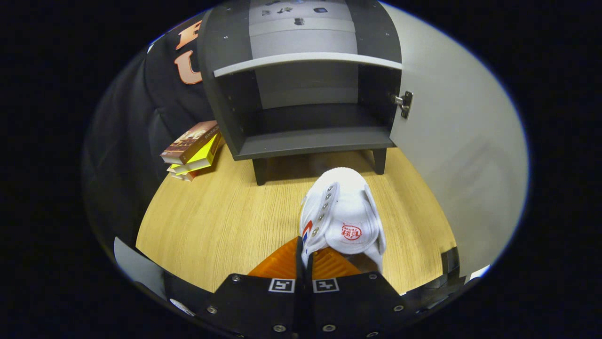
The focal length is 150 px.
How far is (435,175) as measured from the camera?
0.545 feet

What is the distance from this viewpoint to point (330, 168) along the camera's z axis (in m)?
0.397

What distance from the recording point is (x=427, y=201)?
0.952 ft

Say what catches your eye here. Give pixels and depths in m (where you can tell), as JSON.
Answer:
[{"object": "cabinet door", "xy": [451, 141]}, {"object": "wooden floor", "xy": [211, 221], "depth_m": 0.304}, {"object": "metal hinge", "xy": [404, 103], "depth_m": 0.198}, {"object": "pale shelf", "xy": [305, 56]}, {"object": "dark grey shoe cabinet", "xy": [305, 141], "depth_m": 0.302}, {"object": "white canvas shoe", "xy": [343, 212], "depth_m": 0.138}]

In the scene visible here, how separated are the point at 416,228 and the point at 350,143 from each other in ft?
0.835

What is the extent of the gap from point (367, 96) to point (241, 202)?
484 millimetres

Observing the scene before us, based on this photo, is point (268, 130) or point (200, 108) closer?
point (268, 130)

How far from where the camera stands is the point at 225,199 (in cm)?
35.0

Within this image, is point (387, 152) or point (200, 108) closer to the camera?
point (387, 152)

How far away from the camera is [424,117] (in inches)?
6.37

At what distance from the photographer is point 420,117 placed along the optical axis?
0.172 m

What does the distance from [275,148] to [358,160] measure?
237 millimetres

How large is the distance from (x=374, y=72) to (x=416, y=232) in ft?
1.462

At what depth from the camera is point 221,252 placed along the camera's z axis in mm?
249

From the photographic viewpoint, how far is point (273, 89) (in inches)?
16.92

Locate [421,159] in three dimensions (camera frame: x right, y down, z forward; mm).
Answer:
(187, -29, 195)

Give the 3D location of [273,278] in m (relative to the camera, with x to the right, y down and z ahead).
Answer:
(-0.018, 0.067, 0.068)

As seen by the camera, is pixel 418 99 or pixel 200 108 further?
pixel 200 108
